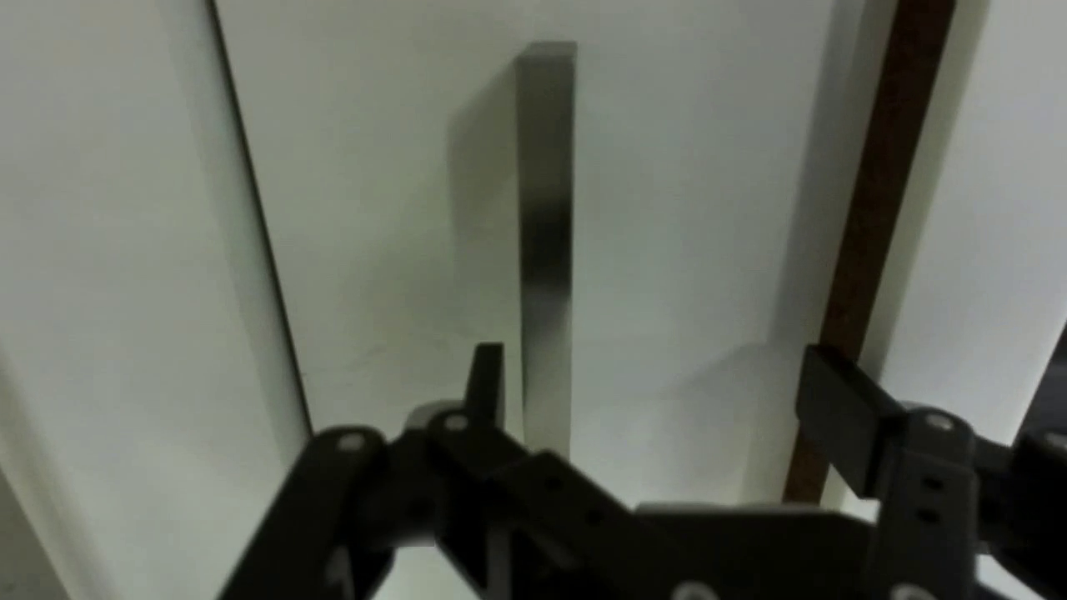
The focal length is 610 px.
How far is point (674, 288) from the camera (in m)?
0.172
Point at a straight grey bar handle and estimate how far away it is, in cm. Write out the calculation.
Location: (546, 208)
Endpoints: (518, 249), (572, 250)
Size in the image = sqrt((572 - 518)^2 + (250 - 249)^2) = 54 px
Physical size: about 1.3 cm
Depth = focal length * physical size / size in the image = 610 * 1.3 / 54 = 14.7 cm
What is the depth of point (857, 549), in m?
0.087
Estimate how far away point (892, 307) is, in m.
0.146
